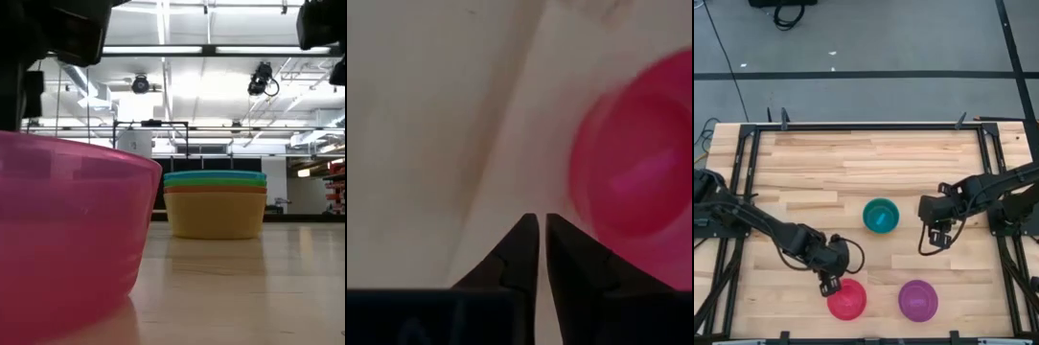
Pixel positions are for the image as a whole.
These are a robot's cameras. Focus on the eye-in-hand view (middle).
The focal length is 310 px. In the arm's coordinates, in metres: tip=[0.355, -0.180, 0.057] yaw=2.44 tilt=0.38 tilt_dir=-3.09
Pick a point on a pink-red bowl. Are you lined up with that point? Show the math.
Pink-red bowl: at (686, 164)
Where the gripper would land: (512, 207)
Offset right in the image ≈ 0.093 m
Offset up in the image ≈ 0.020 m
Image right, in the arm's axes = (cos(yaw), sin(yaw)) = (cos(2.44), sin(2.44)) = (-0.764, 0.645)
Image up, in the arm's axes = (-sin(yaw), cos(yaw)) = (-0.645, -0.764)
Move = offset right · image right + offset up · image up = 0.093 · (-0.764, 0.645) + 0.020 · (-0.645, -0.764) = (-0.084, 0.045) m
New position = tip + move = (0.355, -0.180) + (-0.084, 0.045) = (0.271, -0.135) m
Length of the move = √((-0.084)² + 0.045²) = 0.095 m
Lined up (within 0.02 m)? 0.095 ≥ 0.02, so no
